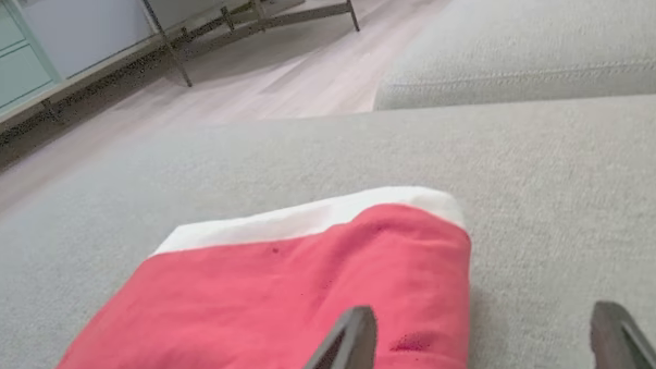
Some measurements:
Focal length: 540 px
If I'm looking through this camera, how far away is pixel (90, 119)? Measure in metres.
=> 2.487 metres.
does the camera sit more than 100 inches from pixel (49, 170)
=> No.
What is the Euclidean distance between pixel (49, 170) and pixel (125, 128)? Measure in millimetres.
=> It comes to 284 millimetres.
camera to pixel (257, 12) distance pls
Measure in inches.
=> Roughly 122.4 inches from the viewpoint.
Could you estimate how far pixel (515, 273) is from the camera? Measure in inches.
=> Depth: 8.5 inches.
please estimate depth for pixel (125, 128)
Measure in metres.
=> Maybe 2.200 metres.
